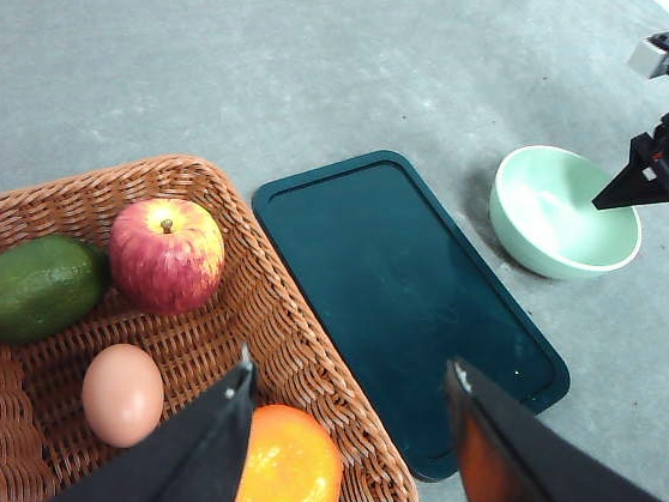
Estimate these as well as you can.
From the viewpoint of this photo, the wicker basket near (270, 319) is 14.4 in away.
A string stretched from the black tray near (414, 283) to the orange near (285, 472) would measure 8.3 in.
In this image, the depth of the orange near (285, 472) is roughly 11.3 in.
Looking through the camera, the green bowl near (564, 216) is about 21.3 in away.
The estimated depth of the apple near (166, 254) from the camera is 13.1 in.
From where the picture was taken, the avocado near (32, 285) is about 12.7 in away.
